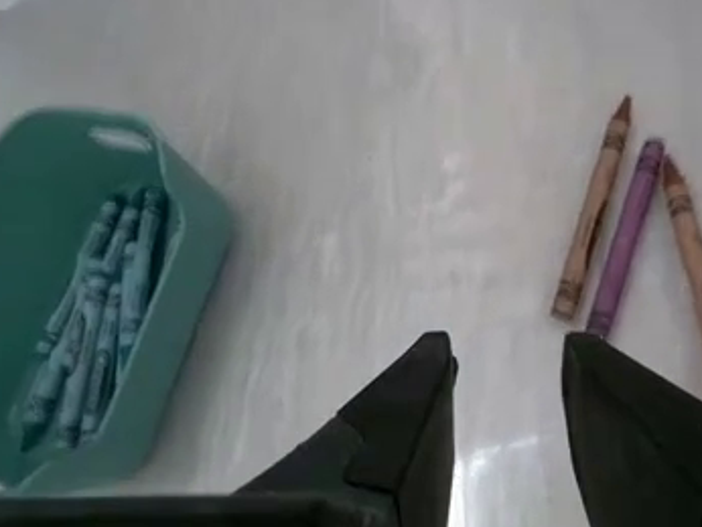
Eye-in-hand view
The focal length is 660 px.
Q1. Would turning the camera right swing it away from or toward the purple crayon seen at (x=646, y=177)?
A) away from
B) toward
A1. B)

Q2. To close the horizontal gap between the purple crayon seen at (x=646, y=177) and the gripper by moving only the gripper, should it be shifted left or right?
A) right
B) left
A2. A)

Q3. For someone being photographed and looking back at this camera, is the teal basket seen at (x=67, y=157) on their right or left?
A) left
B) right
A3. B)

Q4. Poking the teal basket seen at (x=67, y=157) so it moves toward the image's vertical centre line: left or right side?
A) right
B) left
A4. B)

